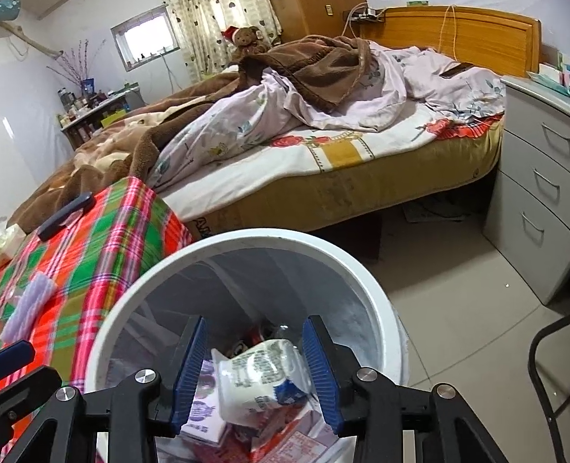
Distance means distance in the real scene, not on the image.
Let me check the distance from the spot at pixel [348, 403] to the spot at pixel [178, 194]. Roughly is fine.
About 634 mm
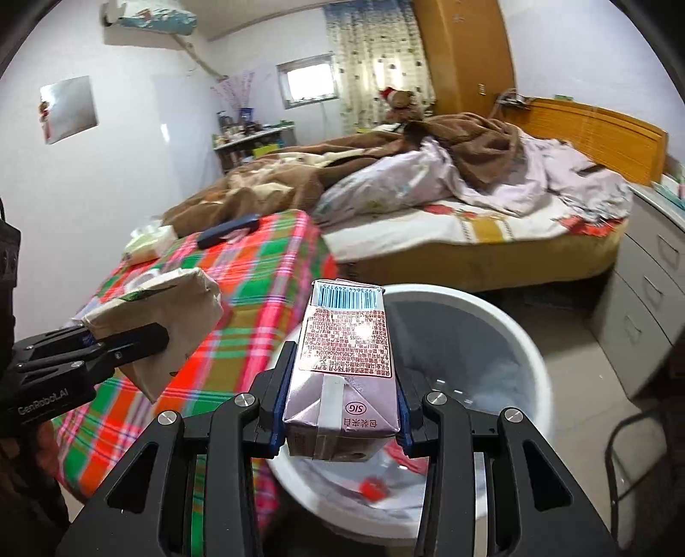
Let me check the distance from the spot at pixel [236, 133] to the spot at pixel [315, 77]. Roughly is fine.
About 998 mm
